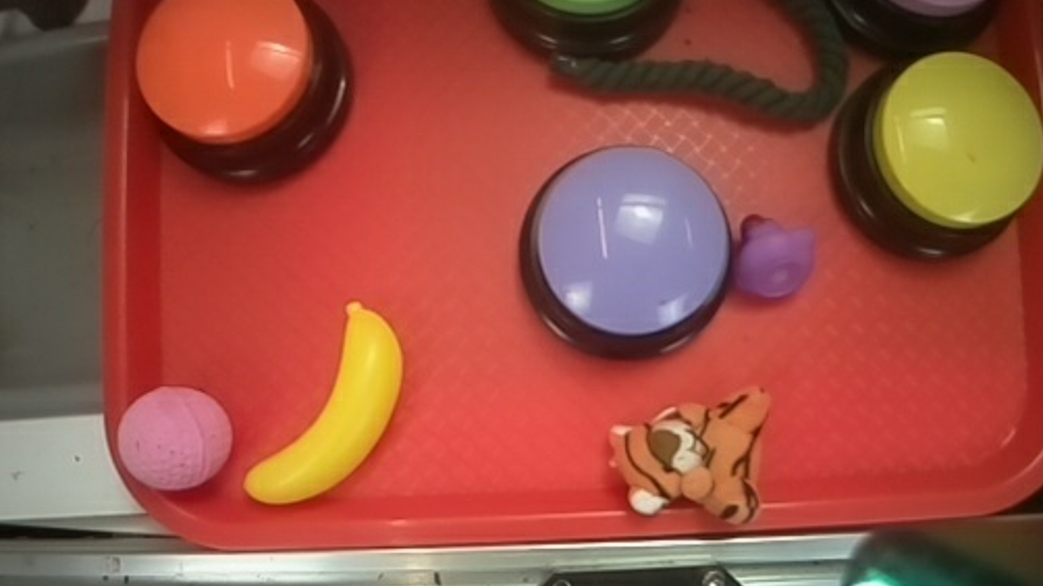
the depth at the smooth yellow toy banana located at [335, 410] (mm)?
It's 262 millimeters away.
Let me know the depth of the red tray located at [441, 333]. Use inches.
The depth is 11.3 inches.
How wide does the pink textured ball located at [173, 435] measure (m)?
I'd put it at 0.041 meters.
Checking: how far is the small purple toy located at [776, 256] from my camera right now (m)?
0.270 meters from the camera.
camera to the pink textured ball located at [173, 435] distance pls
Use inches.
Its depth is about 9.8 inches.
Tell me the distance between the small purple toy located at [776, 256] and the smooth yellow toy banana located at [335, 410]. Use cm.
They're about 18.2 centimeters apart.
